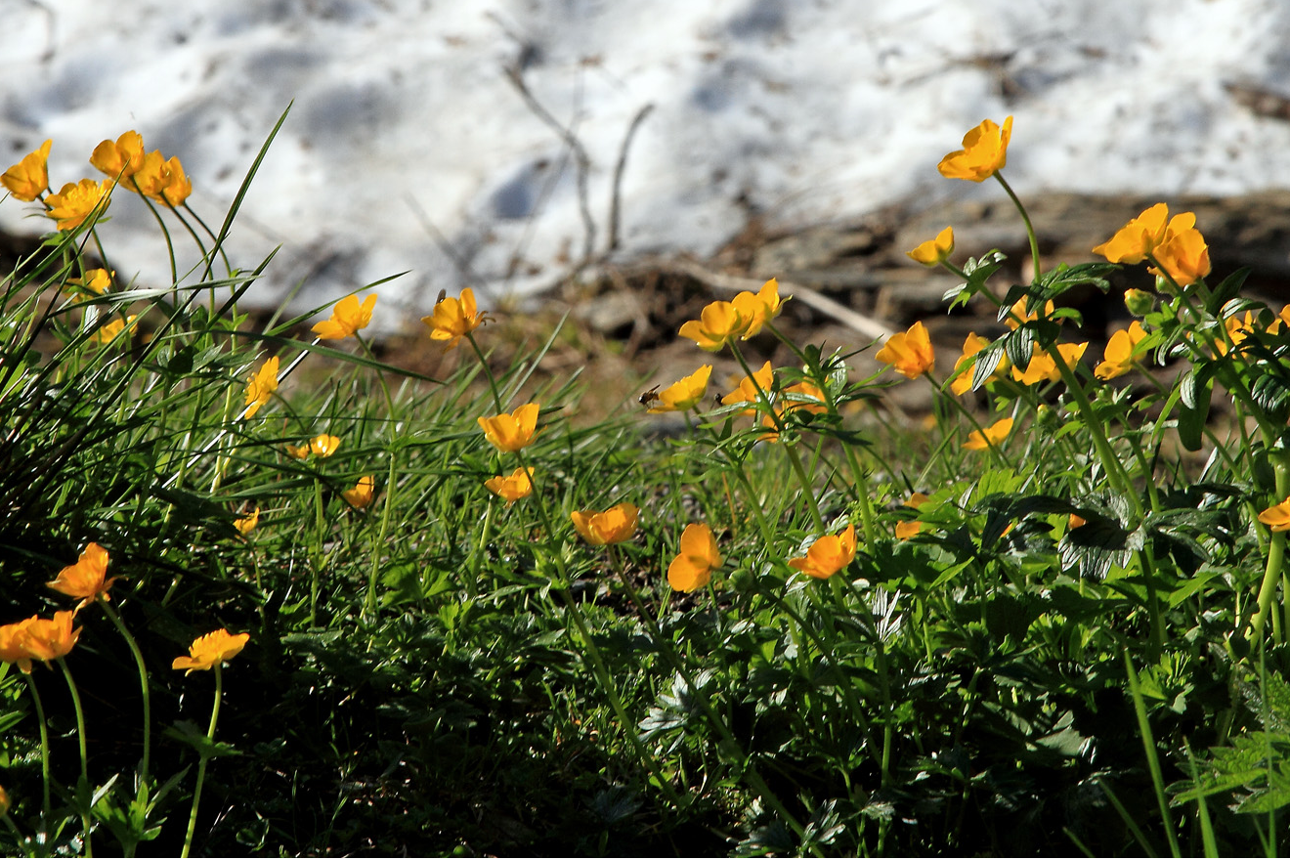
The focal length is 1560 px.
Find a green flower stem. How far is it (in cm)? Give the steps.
Pixel: (143, 687)
Edges: (105, 599), (151, 770)
Apparent size = sqrt((151 - 105)^2 + (770 - 599)^2) = 177 px
Actual size ≈ 5.5 cm
Depth = focal length * actual size / apparent size = 1560 * 5.5 / 177 = 48.5 cm
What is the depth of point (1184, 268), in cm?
51.6
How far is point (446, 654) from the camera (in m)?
0.597
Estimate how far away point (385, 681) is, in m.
0.591
